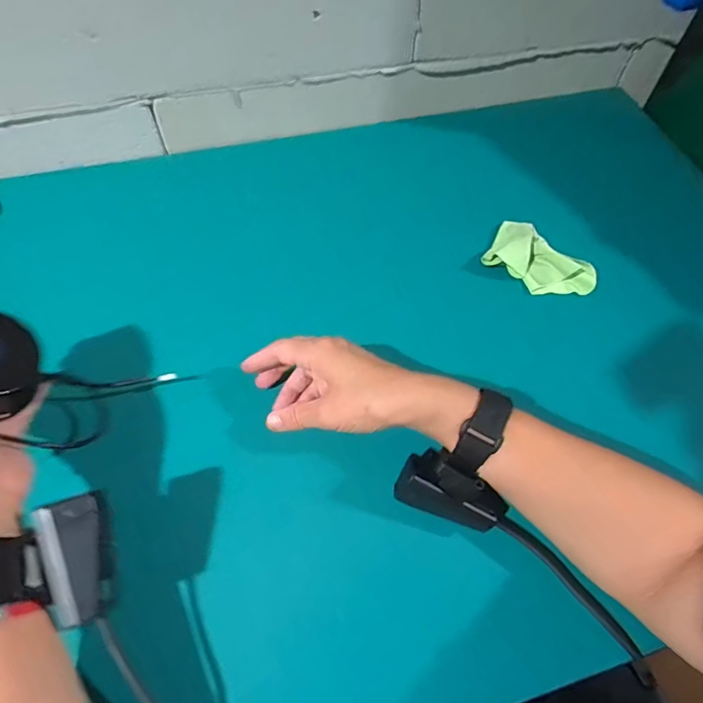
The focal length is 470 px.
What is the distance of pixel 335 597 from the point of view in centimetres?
33.2

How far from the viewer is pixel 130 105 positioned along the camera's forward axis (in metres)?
0.53

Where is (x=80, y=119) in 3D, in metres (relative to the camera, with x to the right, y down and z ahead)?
(-0.288, -0.245, 0.524)

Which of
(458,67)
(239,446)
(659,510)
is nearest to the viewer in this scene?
(659,510)

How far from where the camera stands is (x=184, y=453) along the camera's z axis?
1.227ft

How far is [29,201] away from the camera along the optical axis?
53.3 cm

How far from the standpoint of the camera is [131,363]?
0.42 metres

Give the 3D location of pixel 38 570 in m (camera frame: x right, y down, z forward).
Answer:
(-0.172, 0.121, 0.258)

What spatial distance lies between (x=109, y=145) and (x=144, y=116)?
0.05 meters

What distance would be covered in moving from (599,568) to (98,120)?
62.9cm

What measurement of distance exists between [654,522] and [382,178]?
0.46 meters

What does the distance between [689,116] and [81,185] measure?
2.489ft

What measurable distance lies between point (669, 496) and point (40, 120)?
657mm

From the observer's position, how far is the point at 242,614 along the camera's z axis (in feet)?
1.05

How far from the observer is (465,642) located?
31.1cm

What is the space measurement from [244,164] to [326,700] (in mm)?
554

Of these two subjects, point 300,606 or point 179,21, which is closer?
point 300,606

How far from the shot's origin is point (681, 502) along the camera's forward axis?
0.28 meters

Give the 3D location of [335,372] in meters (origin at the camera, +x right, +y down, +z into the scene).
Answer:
(-0.011, 0.015, 0.330)

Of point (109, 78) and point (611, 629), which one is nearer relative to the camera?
point (611, 629)

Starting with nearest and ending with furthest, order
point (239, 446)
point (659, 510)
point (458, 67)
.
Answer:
point (659, 510)
point (239, 446)
point (458, 67)

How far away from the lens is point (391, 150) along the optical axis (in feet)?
1.96

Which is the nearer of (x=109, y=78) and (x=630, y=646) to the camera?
(x=630, y=646)
